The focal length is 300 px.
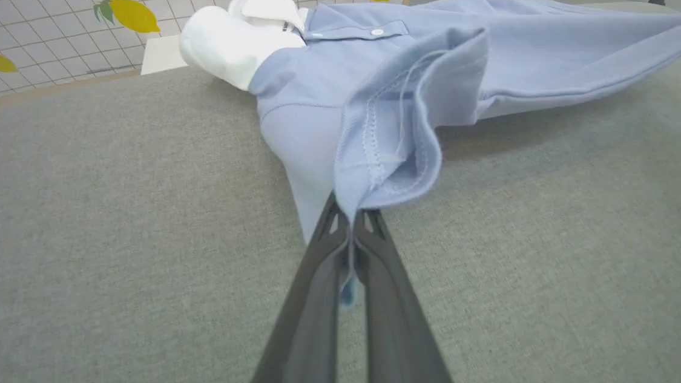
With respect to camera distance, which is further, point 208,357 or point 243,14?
point 243,14

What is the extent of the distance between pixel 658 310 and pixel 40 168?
0.45 meters

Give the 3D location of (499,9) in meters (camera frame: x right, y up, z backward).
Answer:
(0.168, 0.193, -0.295)

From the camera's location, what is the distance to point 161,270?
0.18 meters

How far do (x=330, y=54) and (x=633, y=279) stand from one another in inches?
10.90

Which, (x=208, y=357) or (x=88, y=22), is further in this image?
(x=88, y=22)

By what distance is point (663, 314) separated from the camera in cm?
17.2

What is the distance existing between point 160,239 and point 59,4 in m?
0.73

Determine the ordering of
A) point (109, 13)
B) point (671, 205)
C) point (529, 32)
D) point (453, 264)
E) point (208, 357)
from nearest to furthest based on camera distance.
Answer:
point (208, 357)
point (453, 264)
point (671, 205)
point (529, 32)
point (109, 13)

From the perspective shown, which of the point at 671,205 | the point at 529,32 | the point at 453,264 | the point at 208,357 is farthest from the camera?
the point at 529,32

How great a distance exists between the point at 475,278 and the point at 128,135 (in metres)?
0.28

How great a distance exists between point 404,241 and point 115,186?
0.683 ft

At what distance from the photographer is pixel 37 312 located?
16.7cm

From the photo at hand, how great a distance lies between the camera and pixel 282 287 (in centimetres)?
17.5

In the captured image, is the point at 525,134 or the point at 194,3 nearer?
the point at 525,134

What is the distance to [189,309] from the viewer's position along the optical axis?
0.553 feet

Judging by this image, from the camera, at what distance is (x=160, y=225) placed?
0.637 ft

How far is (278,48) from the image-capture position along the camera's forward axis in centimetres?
23.5

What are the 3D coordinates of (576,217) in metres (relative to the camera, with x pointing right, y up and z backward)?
(0.164, -0.018, -0.200)

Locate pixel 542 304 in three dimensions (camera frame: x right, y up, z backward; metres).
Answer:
(0.119, -0.067, -0.173)

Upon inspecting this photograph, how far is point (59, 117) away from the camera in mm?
258

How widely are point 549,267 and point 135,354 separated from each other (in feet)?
0.80

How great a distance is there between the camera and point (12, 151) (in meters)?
0.23
